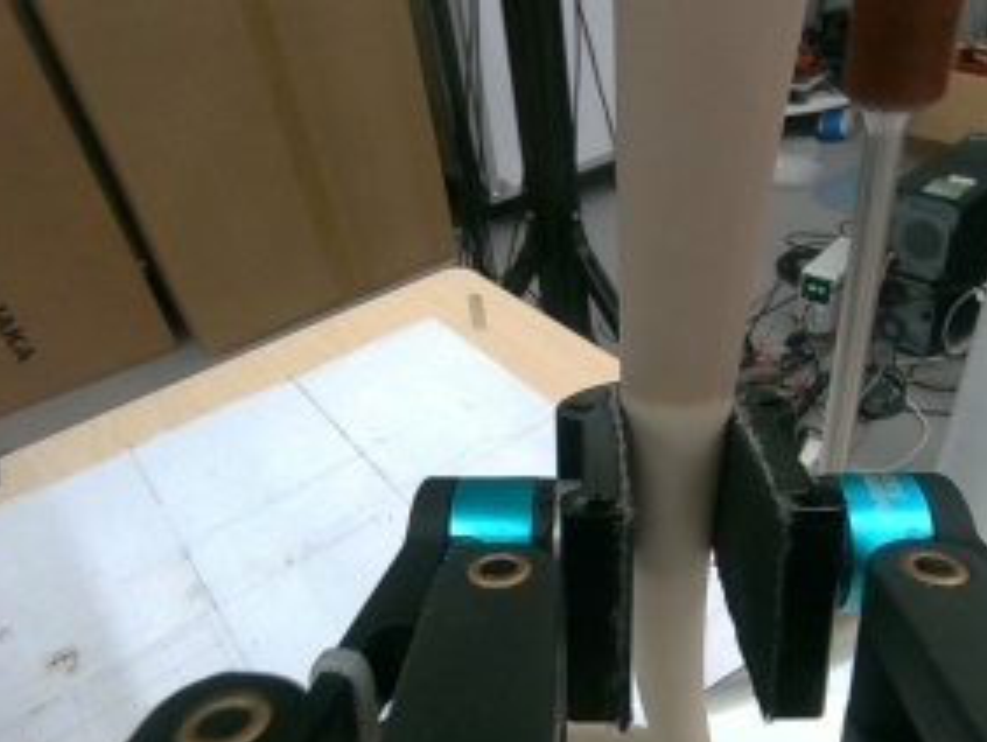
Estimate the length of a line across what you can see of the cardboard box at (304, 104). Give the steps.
Actual span: about 73.7 cm
Opposite edges: (121, 180), (416, 59)
Span in pixels = sqrt((416 - 121)^2 + (180 - 59)^2) = 319 px
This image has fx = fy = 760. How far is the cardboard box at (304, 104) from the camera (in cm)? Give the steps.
Depth = focal length * actual span / span in pixels = 760 * 73.7 / 319 = 175.6 cm
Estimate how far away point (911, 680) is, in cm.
6.0
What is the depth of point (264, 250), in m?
1.849
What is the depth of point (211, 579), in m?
0.461
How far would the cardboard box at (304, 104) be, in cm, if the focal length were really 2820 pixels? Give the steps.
Depth = focal length * actual span / span in pixels = 2820 * 73.7 / 319 = 651.5 cm
